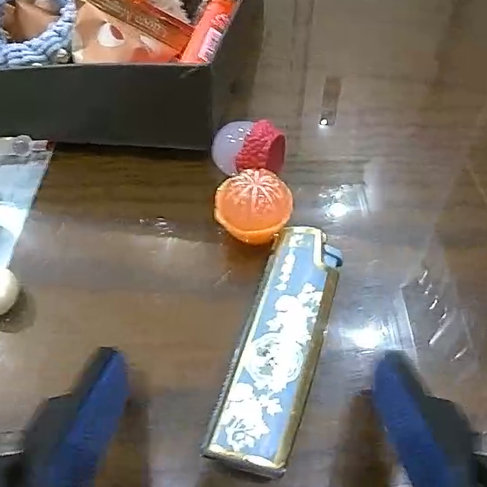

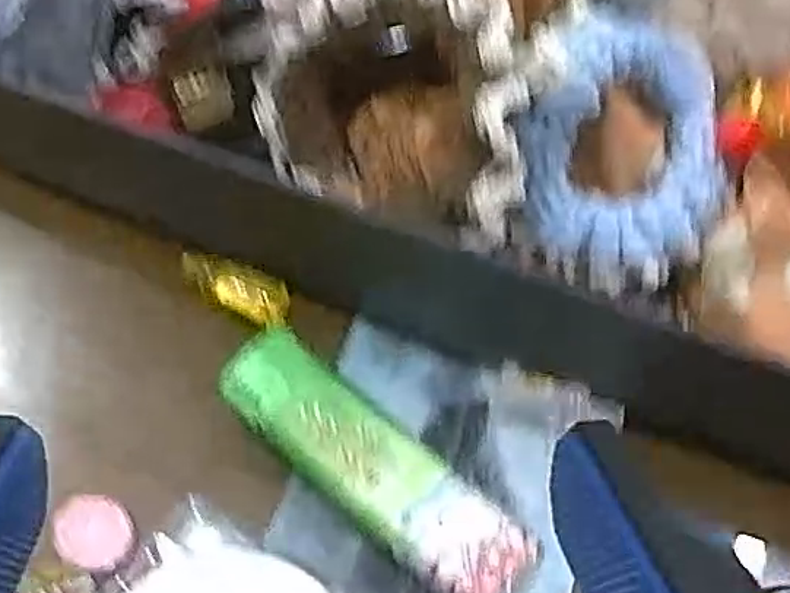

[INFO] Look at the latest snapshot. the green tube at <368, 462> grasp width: 1 inch
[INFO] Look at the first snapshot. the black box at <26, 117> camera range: 7 inches
